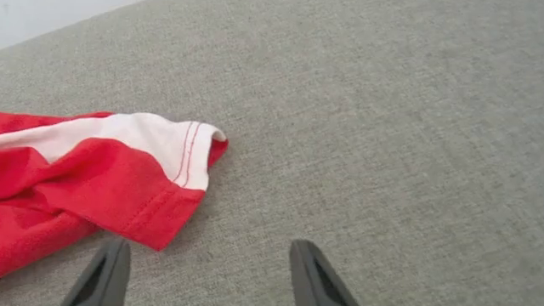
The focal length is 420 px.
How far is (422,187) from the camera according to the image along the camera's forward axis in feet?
0.626

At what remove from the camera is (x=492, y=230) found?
0.175 meters

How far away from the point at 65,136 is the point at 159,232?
0.257 ft

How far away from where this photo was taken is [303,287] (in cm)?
9.4

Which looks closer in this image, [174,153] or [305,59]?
[174,153]

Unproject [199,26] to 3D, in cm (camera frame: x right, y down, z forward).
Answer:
(-5.4, -9.2, 31.5)

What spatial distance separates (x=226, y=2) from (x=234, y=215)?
0.213m

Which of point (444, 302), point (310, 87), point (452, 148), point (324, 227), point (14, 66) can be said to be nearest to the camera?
point (444, 302)

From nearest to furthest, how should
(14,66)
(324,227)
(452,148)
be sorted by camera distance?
(324,227) → (452,148) → (14,66)

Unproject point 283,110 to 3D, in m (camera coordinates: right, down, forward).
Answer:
(0.005, -0.023, 0.232)

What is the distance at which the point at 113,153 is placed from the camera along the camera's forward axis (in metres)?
0.182

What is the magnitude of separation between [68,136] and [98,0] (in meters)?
0.360

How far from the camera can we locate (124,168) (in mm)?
176

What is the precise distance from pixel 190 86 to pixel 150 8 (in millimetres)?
154

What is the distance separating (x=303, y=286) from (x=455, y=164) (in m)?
0.130

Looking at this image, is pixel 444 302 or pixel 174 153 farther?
pixel 174 153

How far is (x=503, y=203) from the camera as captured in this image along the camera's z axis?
184 mm

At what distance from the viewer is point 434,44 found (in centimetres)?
26.4

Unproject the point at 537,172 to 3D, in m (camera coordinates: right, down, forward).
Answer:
(0.112, 0.009, 0.194)

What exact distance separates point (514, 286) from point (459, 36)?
0.522ft

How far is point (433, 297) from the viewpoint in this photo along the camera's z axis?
15.9cm

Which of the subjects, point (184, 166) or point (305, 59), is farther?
point (305, 59)

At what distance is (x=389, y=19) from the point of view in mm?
288
